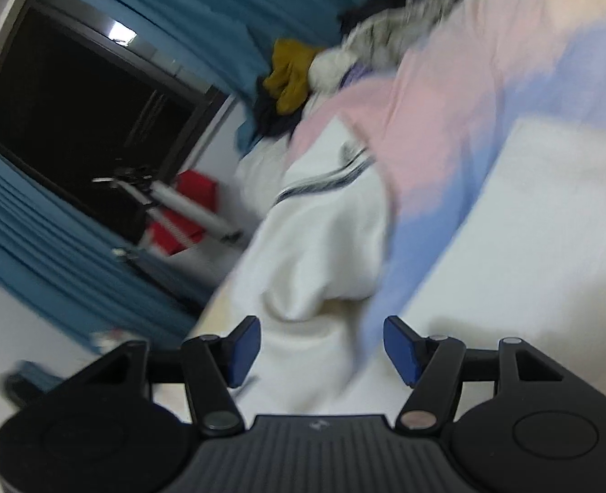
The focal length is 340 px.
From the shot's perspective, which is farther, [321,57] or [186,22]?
[186,22]

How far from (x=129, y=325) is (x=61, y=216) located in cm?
75.0

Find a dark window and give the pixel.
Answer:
(75, 111)

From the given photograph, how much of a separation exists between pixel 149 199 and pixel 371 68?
38.18 inches

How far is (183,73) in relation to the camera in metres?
1.382

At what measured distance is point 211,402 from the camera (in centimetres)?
6.2

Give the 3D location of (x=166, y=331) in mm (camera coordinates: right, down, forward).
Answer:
(-813, 497, 1847)

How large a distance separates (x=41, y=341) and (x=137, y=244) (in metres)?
0.962

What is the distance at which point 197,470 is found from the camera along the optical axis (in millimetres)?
45

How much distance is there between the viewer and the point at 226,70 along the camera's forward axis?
1.148 meters

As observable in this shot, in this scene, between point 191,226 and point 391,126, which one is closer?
point 391,126

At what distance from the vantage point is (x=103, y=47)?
121.3cm

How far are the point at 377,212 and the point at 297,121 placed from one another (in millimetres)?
770

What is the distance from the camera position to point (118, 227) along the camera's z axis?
5.460ft

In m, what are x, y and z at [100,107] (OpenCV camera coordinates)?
(-1.037, -0.698, 1.379)

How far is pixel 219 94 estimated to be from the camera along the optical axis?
1.429m

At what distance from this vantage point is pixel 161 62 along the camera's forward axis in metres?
1.332
